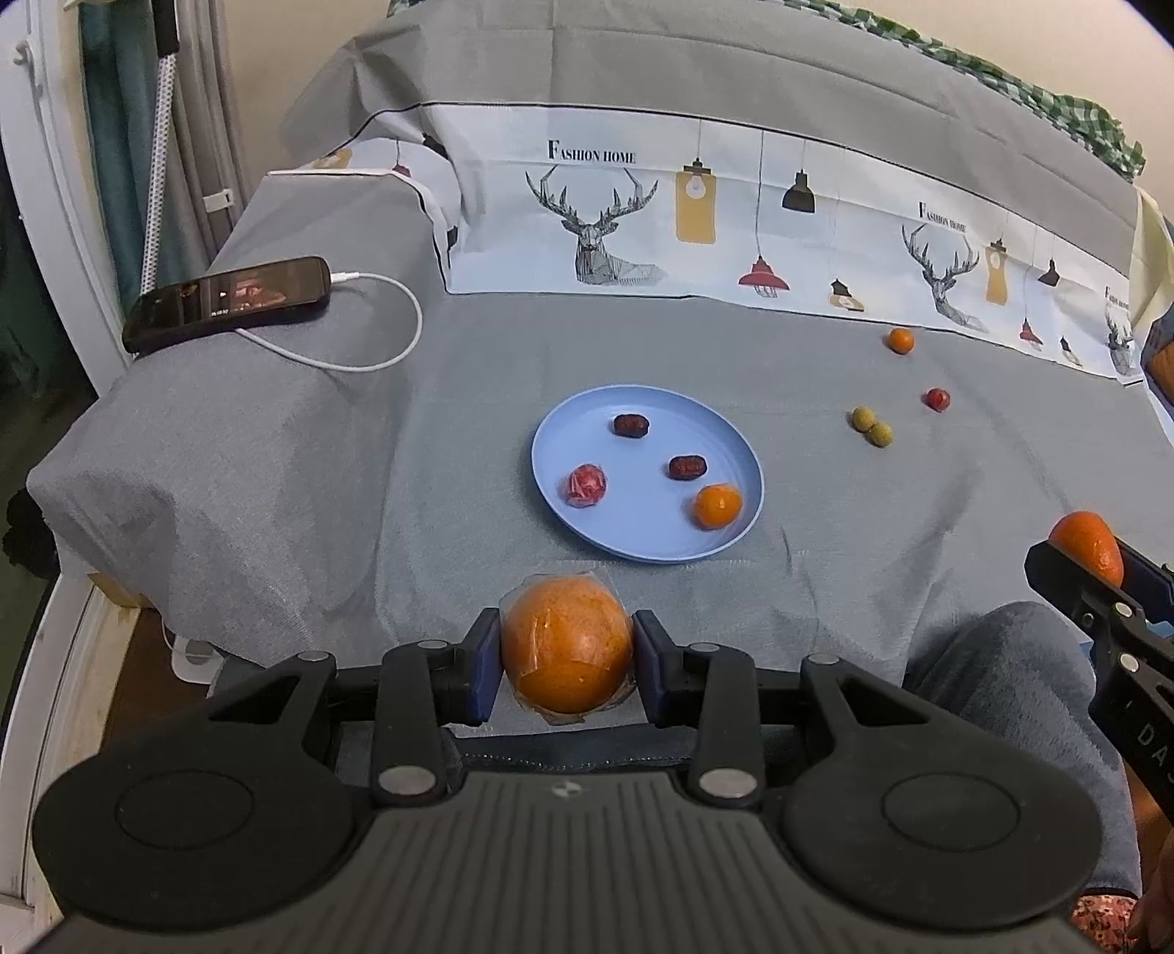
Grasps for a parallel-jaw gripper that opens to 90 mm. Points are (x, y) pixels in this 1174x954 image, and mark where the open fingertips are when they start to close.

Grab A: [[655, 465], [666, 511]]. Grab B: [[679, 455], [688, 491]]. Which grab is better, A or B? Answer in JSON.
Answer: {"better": "B", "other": "misses"}

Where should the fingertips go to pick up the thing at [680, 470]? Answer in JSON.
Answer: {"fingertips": [[681, 451], [696, 495]]}

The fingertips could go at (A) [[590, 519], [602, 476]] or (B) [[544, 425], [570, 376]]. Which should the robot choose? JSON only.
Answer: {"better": "A", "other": "finger_hits_object"}

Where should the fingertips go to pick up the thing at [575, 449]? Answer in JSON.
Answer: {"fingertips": [[525, 509], [611, 477]]}

